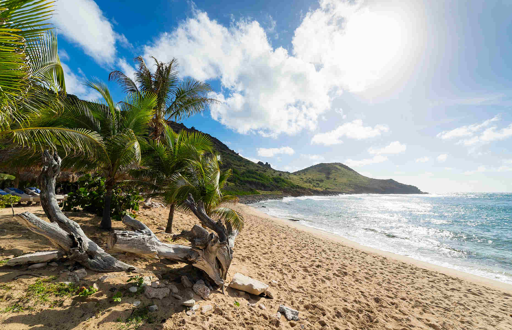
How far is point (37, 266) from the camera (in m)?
3.422
